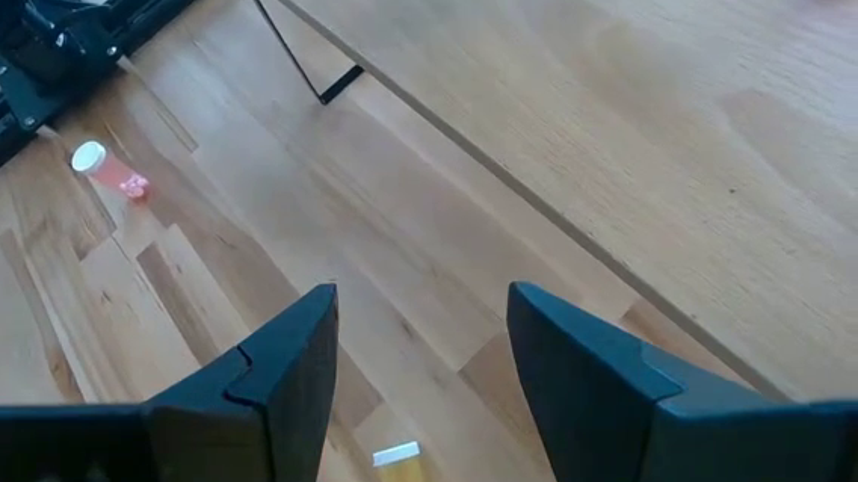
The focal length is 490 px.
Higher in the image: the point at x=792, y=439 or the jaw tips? the jaw tips
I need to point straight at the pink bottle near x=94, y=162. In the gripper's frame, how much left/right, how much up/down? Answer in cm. 23.7 cm to the left, then 3.7 cm down
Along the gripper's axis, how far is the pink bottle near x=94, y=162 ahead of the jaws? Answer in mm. about 272 mm
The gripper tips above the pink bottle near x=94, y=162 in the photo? no
